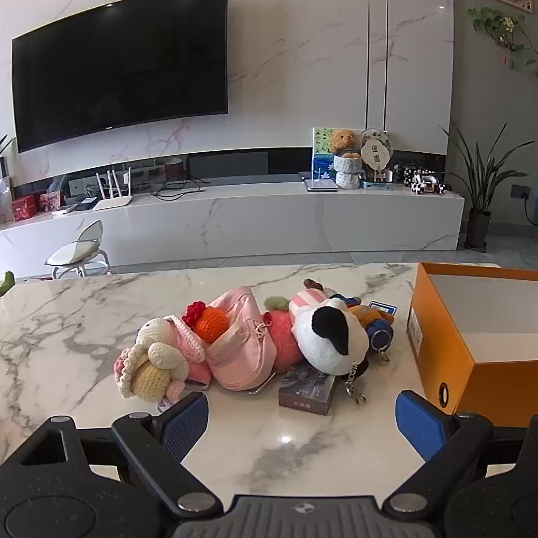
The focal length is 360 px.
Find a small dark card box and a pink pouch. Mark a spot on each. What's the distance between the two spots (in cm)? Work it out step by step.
Small dark card box: pixel (309, 387), depth ≈ 39.5 cm
Pink pouch: pixel (241, 344), depth ≈ 41.0 cm
Offset in the image plane ≈ 9.0 cm
Depth offset = 41.0 − 39.5 = 1.5 cm
Straight-line distance = √(offset in the image plane² + depth offset²) = √(9.0² + 1.5²) = 9.1 cm
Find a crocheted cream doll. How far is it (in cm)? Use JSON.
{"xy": [154, 363], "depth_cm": 35.2}
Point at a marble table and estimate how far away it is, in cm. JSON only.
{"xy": [60, 337], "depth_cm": 50.1}
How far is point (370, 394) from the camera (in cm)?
41.9
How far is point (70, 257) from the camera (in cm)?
128.0
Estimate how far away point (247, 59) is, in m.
1.425
